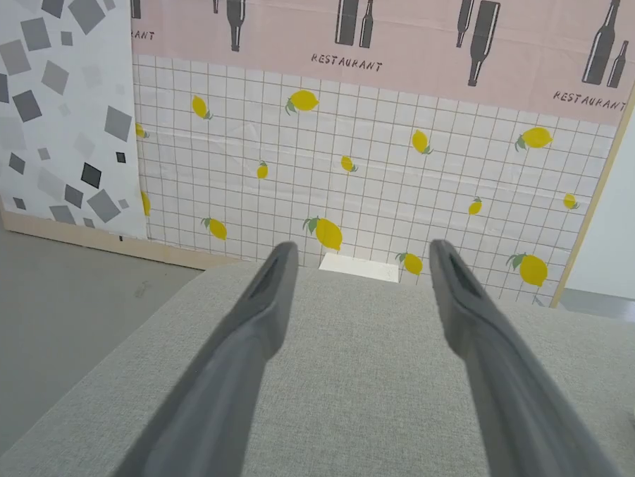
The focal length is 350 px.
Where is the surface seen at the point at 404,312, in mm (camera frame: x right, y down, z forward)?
(107, 92, 427)

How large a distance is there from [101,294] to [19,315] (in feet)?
0.62

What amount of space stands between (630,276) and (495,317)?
1.38m

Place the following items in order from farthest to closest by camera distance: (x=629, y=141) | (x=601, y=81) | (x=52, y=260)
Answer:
(x=52, y=260), (x=629, y=141), (x=601, y=81)

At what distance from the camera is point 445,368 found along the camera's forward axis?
0.34m

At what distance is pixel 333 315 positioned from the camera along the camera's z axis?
0.42 meters

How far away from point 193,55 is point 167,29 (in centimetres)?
8.9

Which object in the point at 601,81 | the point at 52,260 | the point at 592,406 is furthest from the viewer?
the point at 52,260

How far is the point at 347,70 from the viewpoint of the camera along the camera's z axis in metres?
0.85

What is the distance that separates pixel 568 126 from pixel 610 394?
2.371 ft

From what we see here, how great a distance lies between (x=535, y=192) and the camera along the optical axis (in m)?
0.86

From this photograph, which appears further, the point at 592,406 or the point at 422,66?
the point at 422,66

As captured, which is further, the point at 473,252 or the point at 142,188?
the point at 142,188

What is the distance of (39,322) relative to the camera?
932mm

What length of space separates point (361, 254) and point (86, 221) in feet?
3.04

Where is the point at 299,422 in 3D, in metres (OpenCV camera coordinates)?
(-0.015, 0.147, 0.284)

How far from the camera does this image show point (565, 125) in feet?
2.59

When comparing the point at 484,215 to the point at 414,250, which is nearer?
the point at 484,215

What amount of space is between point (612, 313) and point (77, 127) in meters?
1.83

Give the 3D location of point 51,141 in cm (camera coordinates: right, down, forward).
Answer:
(-82.1, -30.0, 111.1)

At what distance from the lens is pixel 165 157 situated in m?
1.05

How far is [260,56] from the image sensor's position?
0.88 metres

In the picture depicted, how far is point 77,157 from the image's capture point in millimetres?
1115
